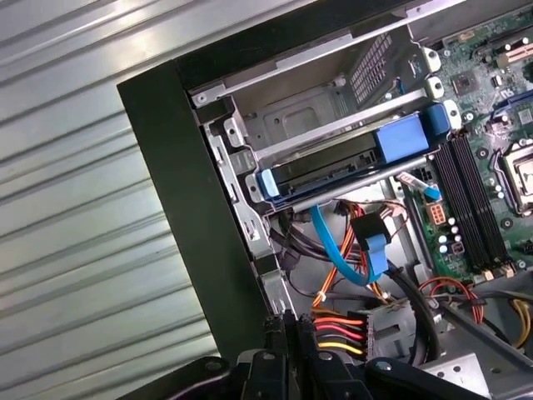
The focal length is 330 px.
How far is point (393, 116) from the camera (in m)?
0.20
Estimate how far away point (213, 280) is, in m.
0.19
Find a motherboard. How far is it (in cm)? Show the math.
Position in the image: (478, 232)
Opposite edges: (474, 27), (474, 282)
Span in the image = 282 - 27 = 255 px
Physical span ≈ 25.7 cm
Distance = focal length · physical span / span in the image = 330 · 25.7 / 255 = 33.3 cm
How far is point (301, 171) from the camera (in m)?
0.20
